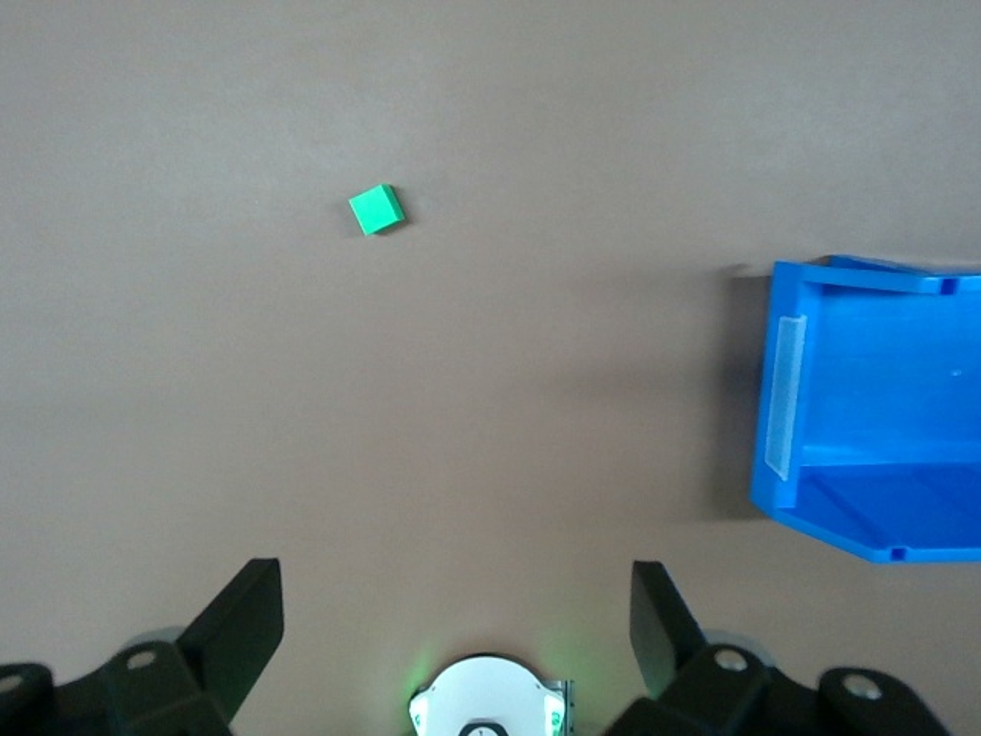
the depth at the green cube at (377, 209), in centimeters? 52.9 cm
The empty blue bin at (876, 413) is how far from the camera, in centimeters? 60.1 cm
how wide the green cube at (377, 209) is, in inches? 1.6 in
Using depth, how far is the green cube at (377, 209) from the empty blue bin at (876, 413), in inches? 21.0 in
